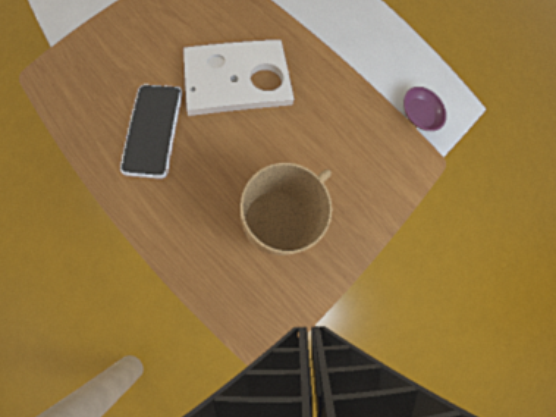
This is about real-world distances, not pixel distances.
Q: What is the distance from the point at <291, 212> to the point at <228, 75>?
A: 21.9 cm
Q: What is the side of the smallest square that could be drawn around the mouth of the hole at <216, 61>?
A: 2.7 cm
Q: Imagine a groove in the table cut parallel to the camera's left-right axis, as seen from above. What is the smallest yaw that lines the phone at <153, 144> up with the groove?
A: 87°
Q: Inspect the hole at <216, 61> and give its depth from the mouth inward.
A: 0.7 cm
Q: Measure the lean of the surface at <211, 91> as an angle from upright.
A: 90°
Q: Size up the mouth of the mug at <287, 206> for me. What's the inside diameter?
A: 9.3 cm
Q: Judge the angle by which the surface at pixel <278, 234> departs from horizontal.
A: 0°
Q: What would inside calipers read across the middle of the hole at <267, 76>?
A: 5.1 cm
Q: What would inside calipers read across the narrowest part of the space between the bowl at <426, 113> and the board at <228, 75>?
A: 17.9 cm
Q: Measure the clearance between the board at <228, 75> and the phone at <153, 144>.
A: 0.7 cm
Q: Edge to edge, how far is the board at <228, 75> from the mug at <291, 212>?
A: 12.5 cm
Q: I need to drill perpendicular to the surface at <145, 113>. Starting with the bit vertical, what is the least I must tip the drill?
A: 0°
